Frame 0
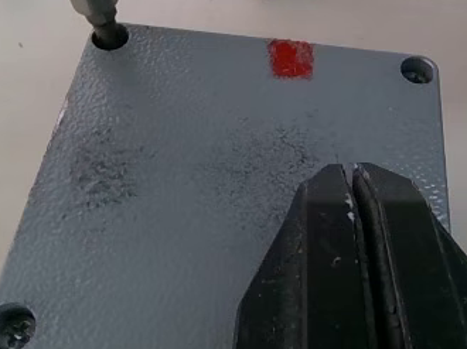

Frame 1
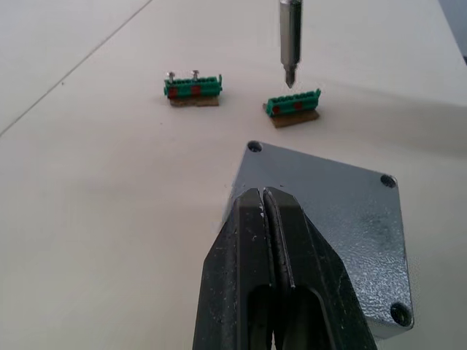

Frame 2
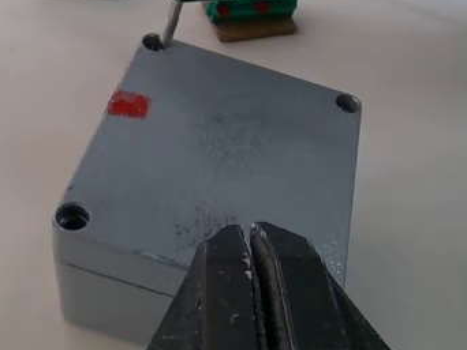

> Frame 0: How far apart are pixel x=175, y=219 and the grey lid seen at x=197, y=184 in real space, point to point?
approximately 0.7 cm
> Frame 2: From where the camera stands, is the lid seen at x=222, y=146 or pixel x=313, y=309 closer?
pixel x=313, y=309
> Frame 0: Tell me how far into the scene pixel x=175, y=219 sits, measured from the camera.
approximately 9.0 cm
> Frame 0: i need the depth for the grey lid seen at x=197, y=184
approximately 9.3 cm
